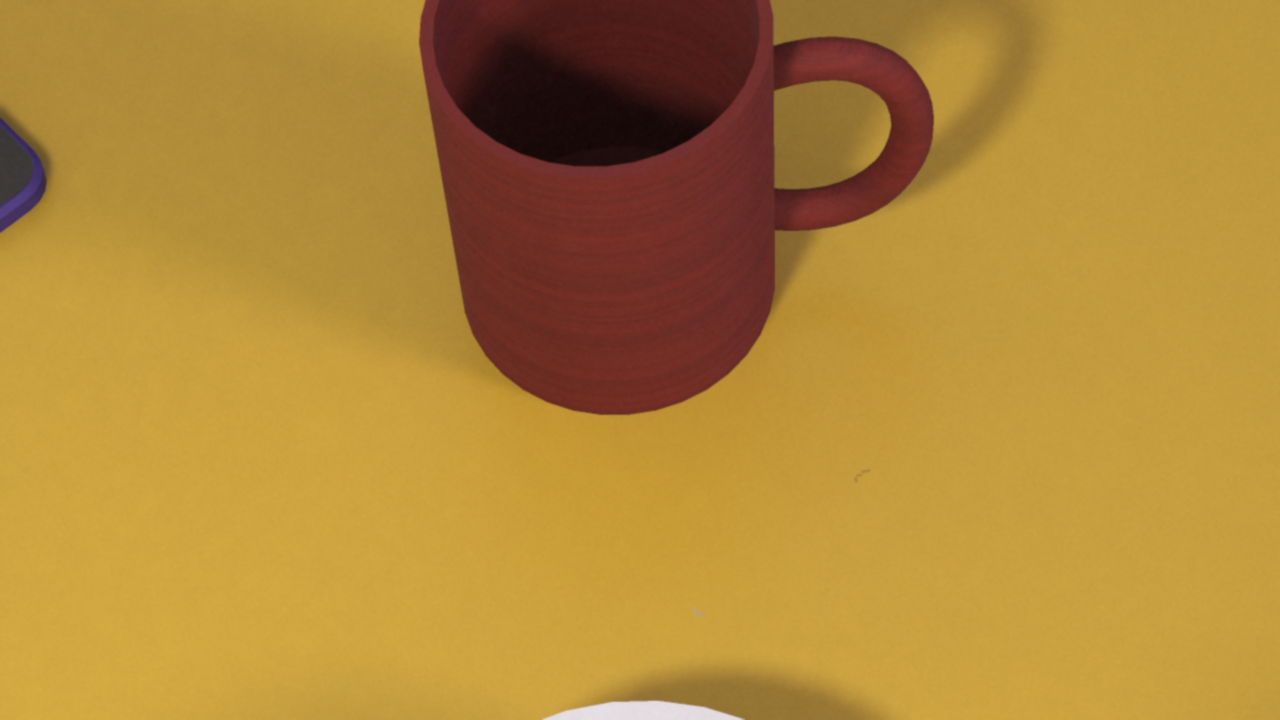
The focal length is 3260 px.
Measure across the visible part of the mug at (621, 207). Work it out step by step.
Actual size ~ 10.5 cm
Endpoints: (447, 207), (882, 207)
Size in pixels = 882 - 447 = 435 px
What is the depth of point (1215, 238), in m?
0.794
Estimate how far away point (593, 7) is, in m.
0.758
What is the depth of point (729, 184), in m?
0.711
